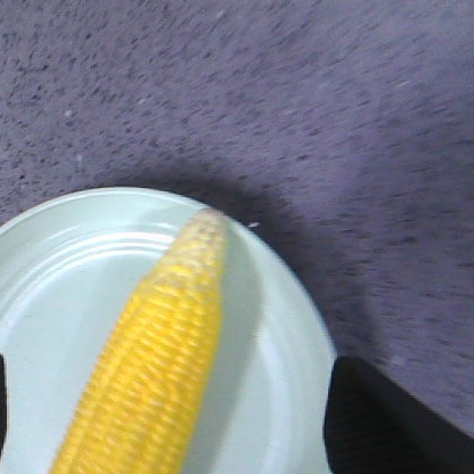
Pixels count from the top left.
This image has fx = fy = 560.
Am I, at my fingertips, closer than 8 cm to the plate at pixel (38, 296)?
No.
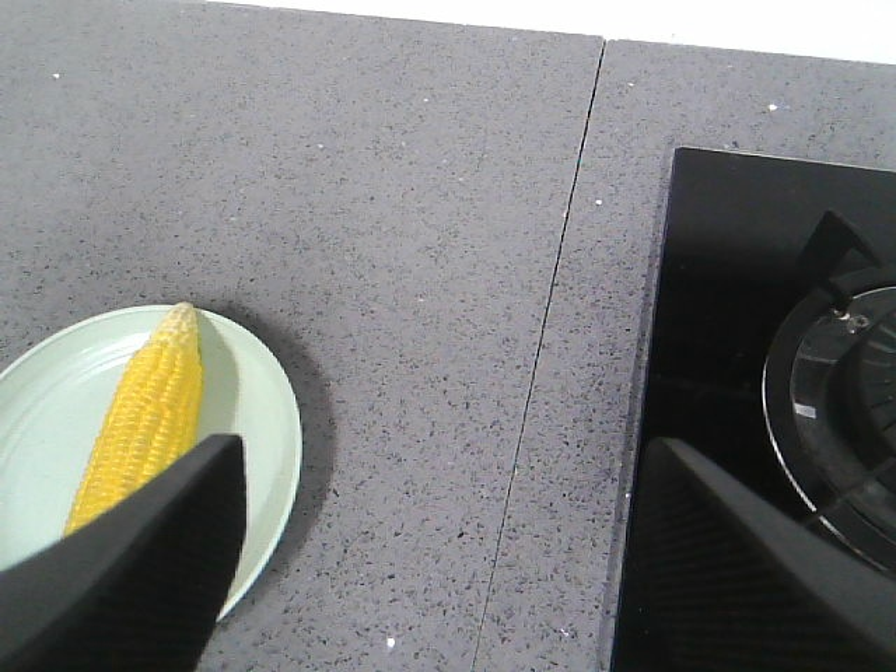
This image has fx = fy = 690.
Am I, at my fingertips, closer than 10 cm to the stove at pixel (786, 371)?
No.
